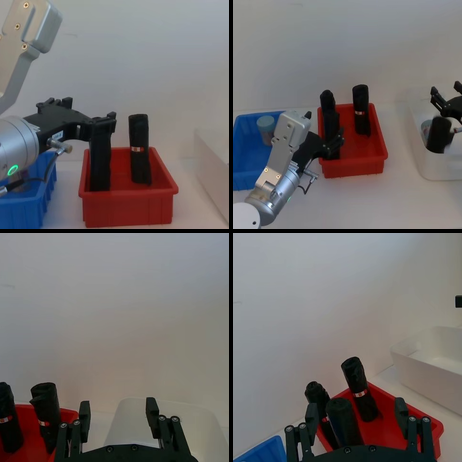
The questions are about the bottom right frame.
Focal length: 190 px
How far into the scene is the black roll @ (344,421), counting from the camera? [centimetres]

Looks like 27.7 cm.

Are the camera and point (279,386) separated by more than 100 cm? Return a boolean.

False

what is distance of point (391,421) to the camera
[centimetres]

Around 43.0 cm.

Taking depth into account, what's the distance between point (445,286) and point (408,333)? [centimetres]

Looks like 25.3 cm.

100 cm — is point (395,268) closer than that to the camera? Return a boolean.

True

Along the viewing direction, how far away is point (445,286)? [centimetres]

Looks like 73.0 cm.

